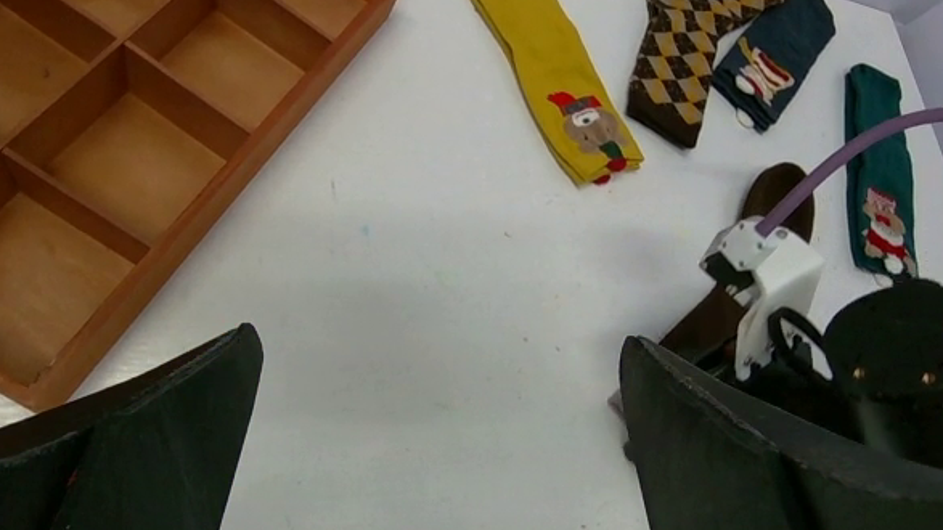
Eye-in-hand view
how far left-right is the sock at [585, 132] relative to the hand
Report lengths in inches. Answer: Roughly 3.9 in to the right.
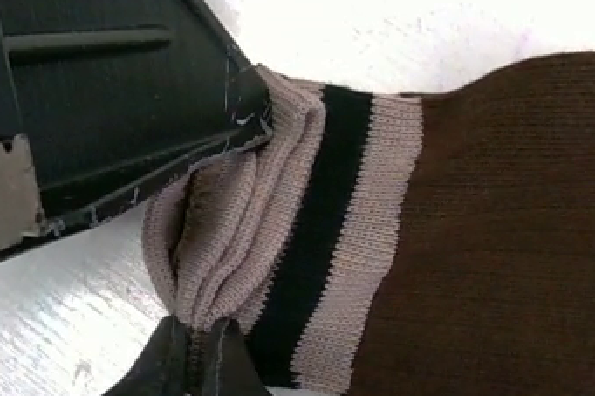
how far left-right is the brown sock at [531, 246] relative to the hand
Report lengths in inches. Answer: Roughly 2.7 in to the right.
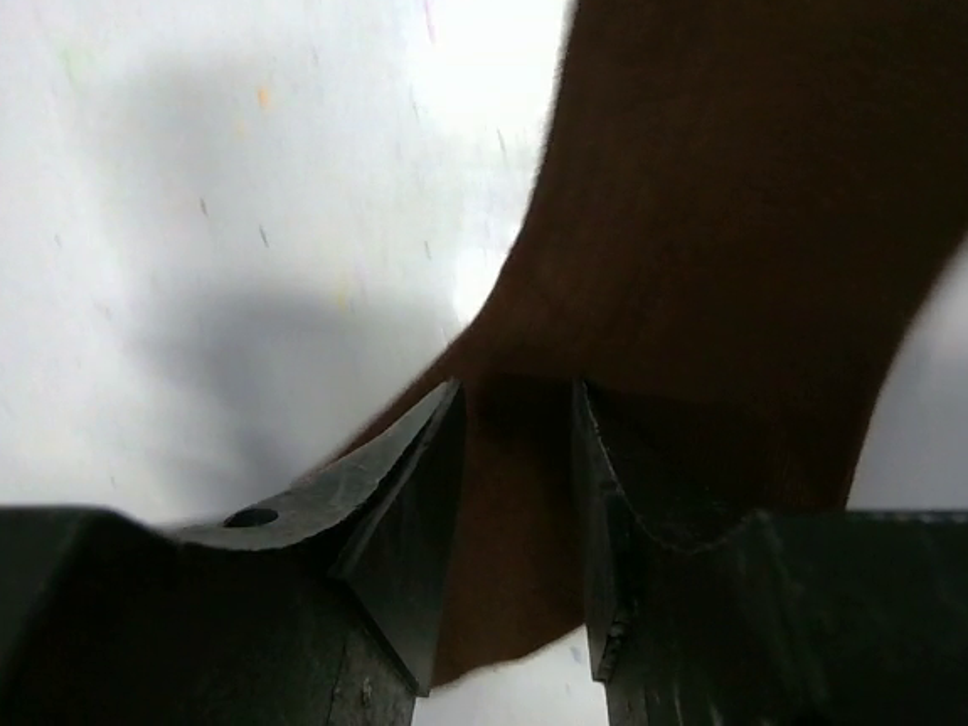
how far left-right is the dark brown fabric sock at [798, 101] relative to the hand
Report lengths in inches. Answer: Roughly 1.9 in to the right.
